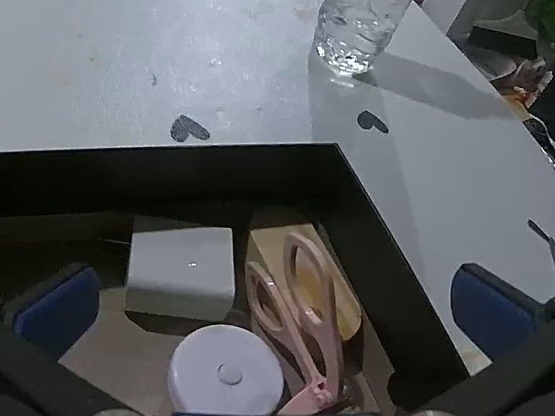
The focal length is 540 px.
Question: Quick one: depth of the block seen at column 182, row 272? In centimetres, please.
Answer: 24.0

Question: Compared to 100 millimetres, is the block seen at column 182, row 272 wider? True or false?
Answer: False.

